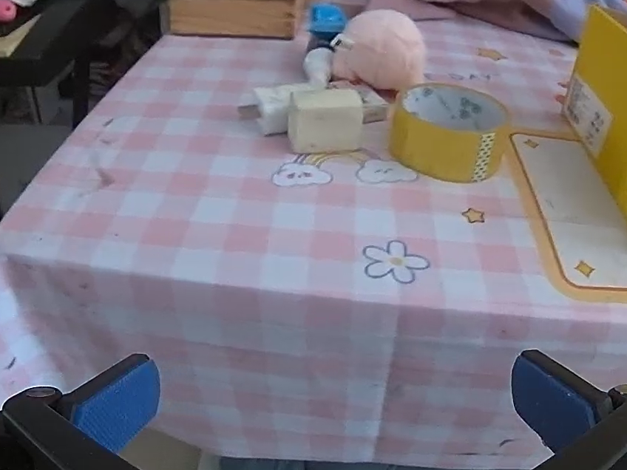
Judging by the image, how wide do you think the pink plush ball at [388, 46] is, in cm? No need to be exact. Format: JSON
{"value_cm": 8}

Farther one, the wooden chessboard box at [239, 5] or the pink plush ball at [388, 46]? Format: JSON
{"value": "wooden chessboard box"}

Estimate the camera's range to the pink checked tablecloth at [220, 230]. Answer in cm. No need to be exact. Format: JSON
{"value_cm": 34}

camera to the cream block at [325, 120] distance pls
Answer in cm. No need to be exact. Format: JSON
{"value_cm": 40}

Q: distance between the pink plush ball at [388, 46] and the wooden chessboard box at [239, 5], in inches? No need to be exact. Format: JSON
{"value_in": 9}

